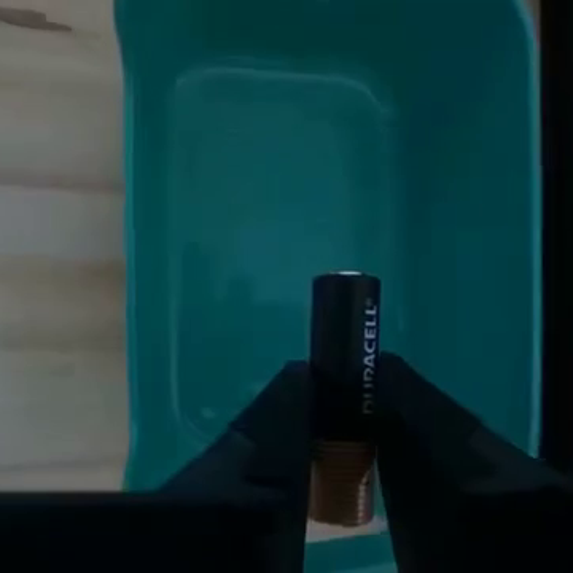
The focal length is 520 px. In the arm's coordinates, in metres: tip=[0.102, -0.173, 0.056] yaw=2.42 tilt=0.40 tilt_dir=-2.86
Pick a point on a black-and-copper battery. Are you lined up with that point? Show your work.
Black-and-copper battery: pixel (347, 292)
Where the gripper would land: (268, 338)
Gap right in the image ≈ -0.002 m
Gap up in the image ≈ 0.018 m
Image right, in the arm's axes = (cos(yaw), sin(yaw)) = (cos(2.42), sin(2.42)) = (-0.751, 0.661)
Image up, in the arm's axes = (-sin(yaw), cos(yaw)) = (-0.661, -0.751)
Move = gap right * image right + gap up * image up = -0.002 * (-0.751, 0.661) + 0.018 * (-0.661, -0.751) = (-0.010, -0.015) m
Target = tip + move = (0.102, -0.173) + (-0.010, -0.015) = (0.092, -0.188) m
Distance to move = sqrt((-0.010)^2 + (-0.015)^2) = 0.018 m
Lined up (within 0.02 m)? 0.018 < 0.02, so yes
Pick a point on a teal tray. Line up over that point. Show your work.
Teal tray: pixel (333, 136)
Where the gripper would land: (268, 338)
Gap right in the image ≈ 0.022 m
Gap up in the image ≈ 0.070 m
Image right, in the arm's axes = (cos(yaw), sin(yaw)) = (cos(2.42), sin(2.42)) = (-0.751, 0.661)
Image up, in the arm's axes = (-sin(yaw), cos(yaw)) = (-0.661, -0.751)
Move = gap right * image right + gap up * image up = 0.022 * (-0.751, 0.661) + 0.070 * (-0.661, -0.751) = (-0.063, -0.038) m
Target = tip + move = (0.102, -0.173) + (-0.063, -0.038) = (0.039, -0.211) m
Distance to move = sqrt((-0.063)^2 + (-0.038)^2) = 0.074 m
Lined up to begin with (within 0.02 m)? 0.074 >= 0.02, so no
